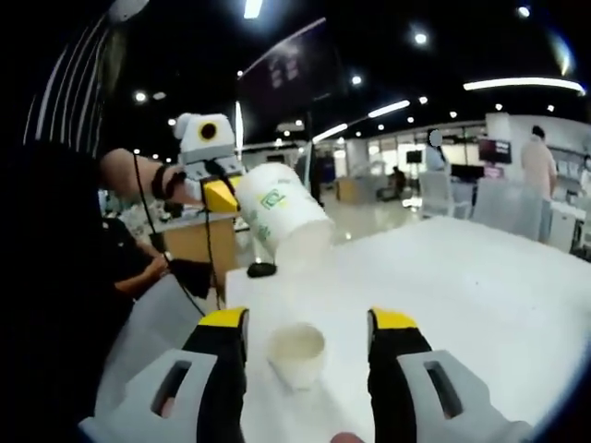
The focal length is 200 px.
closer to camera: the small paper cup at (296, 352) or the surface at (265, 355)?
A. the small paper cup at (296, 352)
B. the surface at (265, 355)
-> A. the small paper cup at (296, 352)
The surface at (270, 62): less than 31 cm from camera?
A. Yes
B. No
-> B. No
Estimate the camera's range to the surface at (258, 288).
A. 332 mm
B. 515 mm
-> B. 515 mm
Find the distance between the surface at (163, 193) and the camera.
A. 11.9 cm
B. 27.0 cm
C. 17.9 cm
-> B. 27.0 cm
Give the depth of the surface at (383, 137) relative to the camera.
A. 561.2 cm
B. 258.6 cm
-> A. 561.2 cm
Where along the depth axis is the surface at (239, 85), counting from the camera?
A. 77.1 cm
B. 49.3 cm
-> A. 77.1 cm
